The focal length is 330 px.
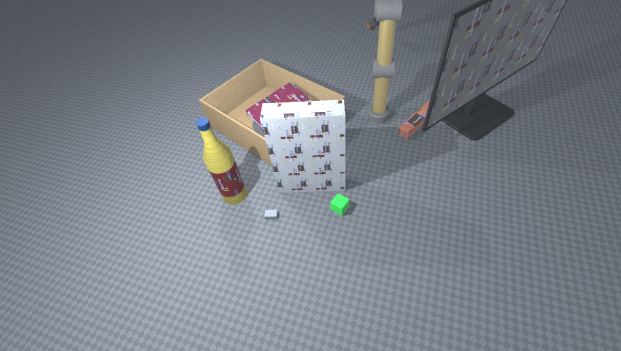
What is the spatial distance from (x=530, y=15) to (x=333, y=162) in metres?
0.689

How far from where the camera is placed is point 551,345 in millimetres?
699

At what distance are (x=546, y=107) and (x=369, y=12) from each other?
948 millimetres

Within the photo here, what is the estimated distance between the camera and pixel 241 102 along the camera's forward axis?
50.34 inches

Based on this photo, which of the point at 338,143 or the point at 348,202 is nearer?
the point at 338,143

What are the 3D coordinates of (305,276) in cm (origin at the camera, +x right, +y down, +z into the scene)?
(-1.4, 25.6, 83.7)

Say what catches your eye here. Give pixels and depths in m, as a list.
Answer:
- box (414, 122): 1.101 m
- monitor (486, 61): 0.932 m
- bottle (221, 165): 0.855 m

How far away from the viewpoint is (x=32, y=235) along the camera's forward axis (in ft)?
3.223

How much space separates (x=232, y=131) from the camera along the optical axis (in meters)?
1.113

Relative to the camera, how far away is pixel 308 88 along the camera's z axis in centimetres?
116.8

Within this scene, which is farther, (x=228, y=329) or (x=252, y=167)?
(x=252, y=167)

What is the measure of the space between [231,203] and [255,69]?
560 mm

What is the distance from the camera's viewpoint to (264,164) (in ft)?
3.548

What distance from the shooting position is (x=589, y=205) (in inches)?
35.27

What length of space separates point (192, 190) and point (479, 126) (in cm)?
96.3

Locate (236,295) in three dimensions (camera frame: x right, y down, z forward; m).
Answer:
(-0.184, 0.299, 0.820)

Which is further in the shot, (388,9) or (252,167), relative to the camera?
(252,167)

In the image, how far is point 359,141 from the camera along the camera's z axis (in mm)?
1112
